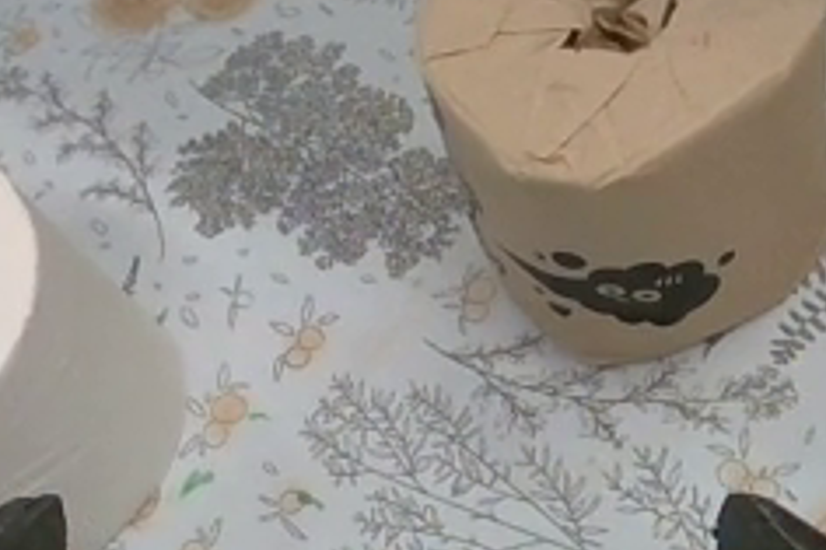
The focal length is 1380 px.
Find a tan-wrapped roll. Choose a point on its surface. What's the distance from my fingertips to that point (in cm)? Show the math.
Where the fingertips would meet: pixel (387, 529), depth ≈ 14.9 cm
Tan-wrapped roll: pixel (621, 47), depth ≈ 36.7 cm
Forward = object depth - fingertip depth = 36.7 - 14.9 = 21.8 cm
Right of the fingertips ≈ 6.0 cm
Down from the fingertips ≈ -10.0 cm
Total distance = √(forward² + right² + down²) = √(21.8² + 6.0² + (-10.0)²) = 24.7 cm
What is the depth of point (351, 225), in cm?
48.6
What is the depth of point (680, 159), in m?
0.340
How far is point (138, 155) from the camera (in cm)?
52.9
